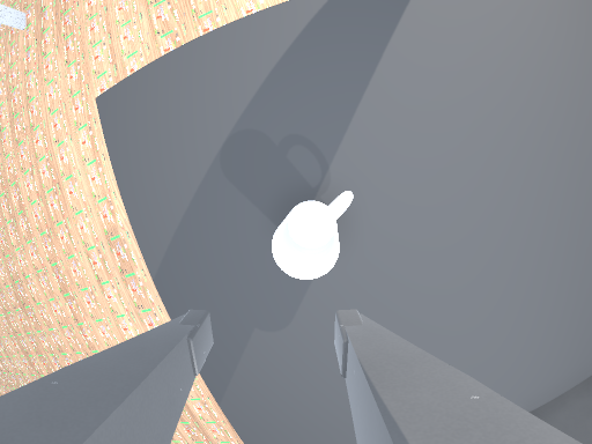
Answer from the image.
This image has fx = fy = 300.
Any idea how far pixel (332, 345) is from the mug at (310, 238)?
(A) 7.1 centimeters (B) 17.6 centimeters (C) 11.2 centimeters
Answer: B
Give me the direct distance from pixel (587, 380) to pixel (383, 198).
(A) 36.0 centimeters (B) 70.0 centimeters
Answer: B
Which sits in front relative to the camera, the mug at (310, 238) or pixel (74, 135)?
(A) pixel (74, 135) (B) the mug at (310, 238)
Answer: B
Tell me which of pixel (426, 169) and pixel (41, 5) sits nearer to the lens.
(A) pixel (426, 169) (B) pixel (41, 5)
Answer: A
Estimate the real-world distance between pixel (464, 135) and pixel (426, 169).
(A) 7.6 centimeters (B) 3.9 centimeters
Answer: A
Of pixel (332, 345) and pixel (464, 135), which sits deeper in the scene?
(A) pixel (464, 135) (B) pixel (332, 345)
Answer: B
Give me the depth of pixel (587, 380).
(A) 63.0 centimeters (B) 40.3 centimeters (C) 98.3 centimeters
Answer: B
